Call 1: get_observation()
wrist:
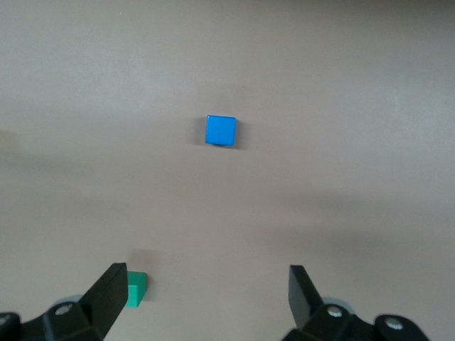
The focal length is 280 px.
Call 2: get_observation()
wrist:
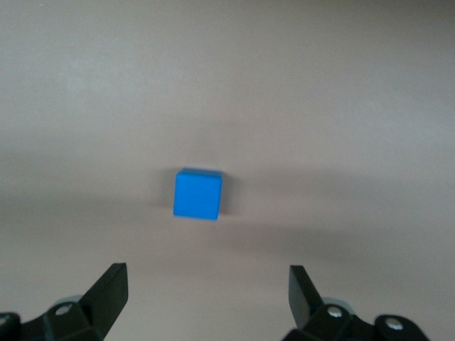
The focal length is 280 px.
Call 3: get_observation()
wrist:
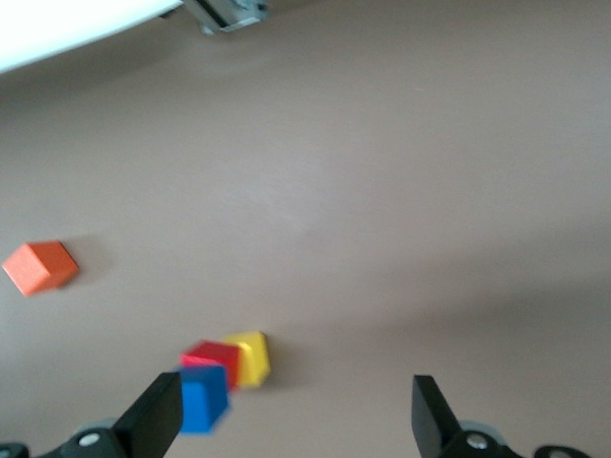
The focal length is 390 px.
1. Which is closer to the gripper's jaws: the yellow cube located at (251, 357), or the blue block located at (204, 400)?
blue block
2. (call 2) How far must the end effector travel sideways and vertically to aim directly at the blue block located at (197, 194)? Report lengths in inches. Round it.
1 to the left, 1 up
